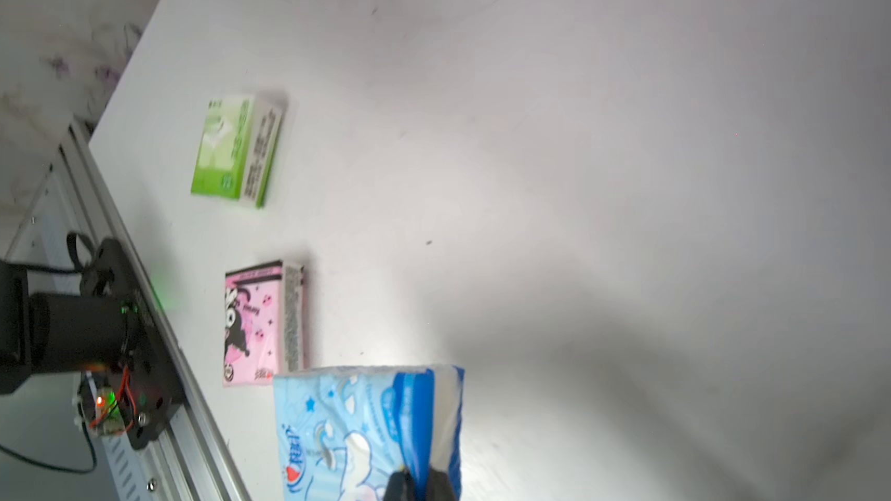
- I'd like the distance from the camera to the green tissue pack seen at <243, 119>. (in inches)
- 9.6 in
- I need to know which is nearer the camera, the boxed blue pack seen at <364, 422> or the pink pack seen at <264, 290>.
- the boxed blue pack
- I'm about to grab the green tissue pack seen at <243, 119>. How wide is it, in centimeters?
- 5.3 cm
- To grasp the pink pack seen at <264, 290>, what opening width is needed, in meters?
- 0.049 m
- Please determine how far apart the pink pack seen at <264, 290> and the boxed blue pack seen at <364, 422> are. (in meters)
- 0.141 m
